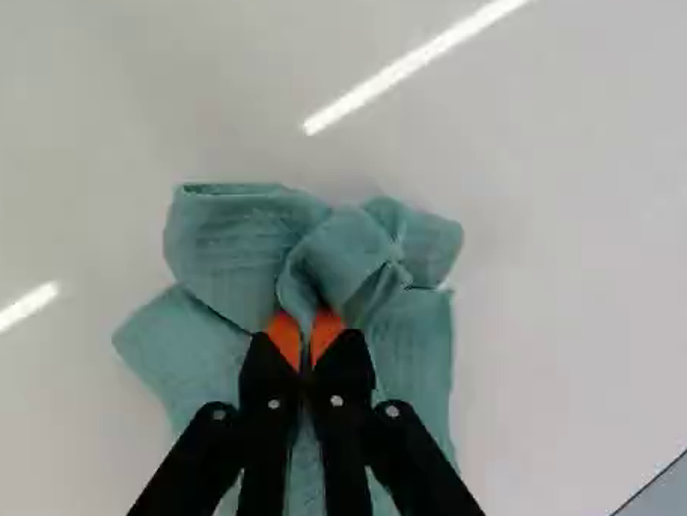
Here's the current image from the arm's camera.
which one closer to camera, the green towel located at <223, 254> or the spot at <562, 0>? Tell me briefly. Looks like the green towel located at <223, 254>.
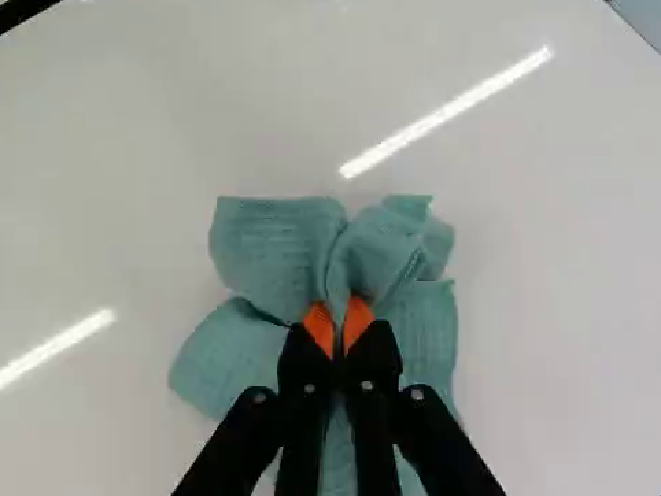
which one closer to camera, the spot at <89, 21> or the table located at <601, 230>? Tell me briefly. Looks like the table located at <601, 230>.
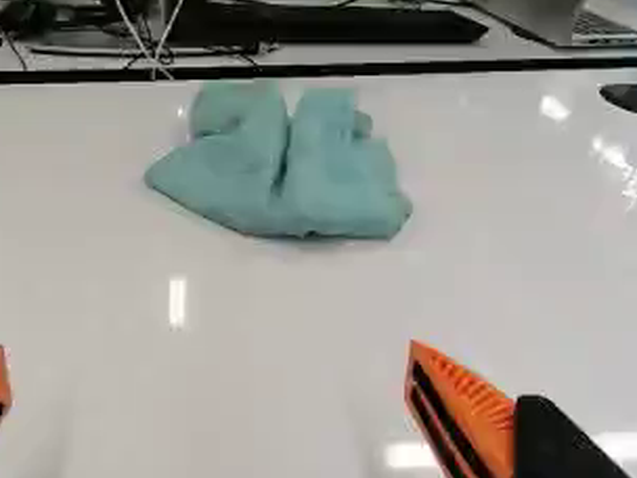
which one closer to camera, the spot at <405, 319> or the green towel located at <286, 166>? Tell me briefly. Looks like the spot at <405, 319>.
